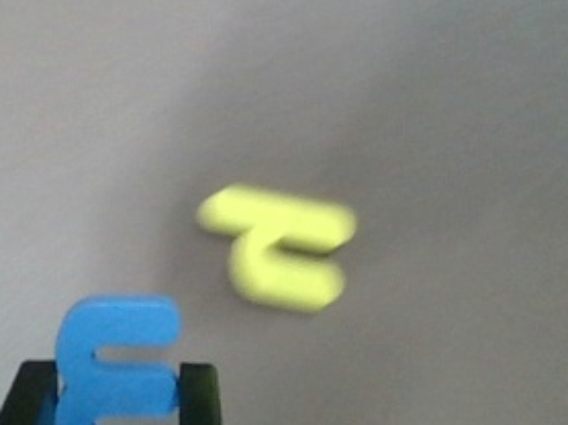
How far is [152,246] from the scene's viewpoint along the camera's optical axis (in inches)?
7.76

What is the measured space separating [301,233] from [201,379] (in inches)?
1.92

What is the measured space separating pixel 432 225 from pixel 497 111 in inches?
1.23

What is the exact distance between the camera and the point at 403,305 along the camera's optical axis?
0.663 ft

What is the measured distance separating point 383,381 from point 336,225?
4.2 cm

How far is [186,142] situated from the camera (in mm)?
194

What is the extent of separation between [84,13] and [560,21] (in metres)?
0.114

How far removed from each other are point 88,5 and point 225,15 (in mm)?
34

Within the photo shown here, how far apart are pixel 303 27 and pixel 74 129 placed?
0.202 feet

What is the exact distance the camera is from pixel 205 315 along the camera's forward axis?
200mm

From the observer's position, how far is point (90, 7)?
0.188m

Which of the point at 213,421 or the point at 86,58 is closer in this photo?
the point at 213,421

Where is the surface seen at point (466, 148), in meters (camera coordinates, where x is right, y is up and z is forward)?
(0.043, 0.016, 0.197)

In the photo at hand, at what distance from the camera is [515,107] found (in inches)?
7.72

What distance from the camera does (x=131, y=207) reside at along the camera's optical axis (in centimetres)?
19.5

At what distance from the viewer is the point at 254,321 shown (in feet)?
0.659

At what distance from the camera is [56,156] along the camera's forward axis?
0.193m

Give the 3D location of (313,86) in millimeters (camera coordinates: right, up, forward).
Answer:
(7, 31, 193)

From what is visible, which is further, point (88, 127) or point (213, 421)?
point (88, 127)

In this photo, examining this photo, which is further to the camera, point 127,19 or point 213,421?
point 127,19

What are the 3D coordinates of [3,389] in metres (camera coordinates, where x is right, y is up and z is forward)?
(-0.072, -0.046, 0.201)
